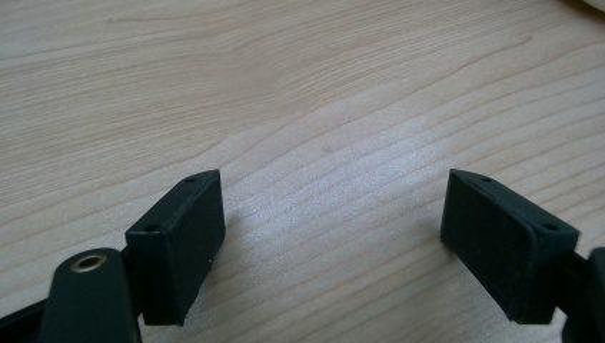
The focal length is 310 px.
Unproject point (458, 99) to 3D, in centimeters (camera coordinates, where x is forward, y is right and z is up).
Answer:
(13.3, 6.7, 3.1)

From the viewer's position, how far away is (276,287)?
0.096m

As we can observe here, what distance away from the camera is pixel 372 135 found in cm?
12.4

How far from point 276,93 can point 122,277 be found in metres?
0.100

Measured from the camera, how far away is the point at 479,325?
90 millimetres

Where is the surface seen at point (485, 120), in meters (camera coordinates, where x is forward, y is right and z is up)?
(0.127, 0.075, 0.021)

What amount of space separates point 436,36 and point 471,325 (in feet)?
0.424

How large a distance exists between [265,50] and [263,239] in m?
0.092

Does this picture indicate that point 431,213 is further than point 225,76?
No

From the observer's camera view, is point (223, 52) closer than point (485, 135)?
No

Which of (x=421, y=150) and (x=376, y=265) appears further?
(x=421, y=150)

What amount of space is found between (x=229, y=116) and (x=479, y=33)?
130 millimetres

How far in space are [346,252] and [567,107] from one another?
0.115m

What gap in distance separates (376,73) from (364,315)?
0.101m

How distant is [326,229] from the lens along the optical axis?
10.5 cm

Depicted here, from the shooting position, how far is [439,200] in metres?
0.110

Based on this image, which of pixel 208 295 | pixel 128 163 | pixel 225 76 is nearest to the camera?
pixel 208 295

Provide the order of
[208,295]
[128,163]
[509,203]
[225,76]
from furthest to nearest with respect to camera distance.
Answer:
[225,76], [128,163], [208,295], [509,203]

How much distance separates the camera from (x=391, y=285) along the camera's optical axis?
9.6 centimetres

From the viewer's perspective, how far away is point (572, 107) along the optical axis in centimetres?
13.0

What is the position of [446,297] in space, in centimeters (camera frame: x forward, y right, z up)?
(9.4, 4.4, -3.9)

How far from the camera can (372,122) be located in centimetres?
12.7

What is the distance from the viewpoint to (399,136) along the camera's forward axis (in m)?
0.123
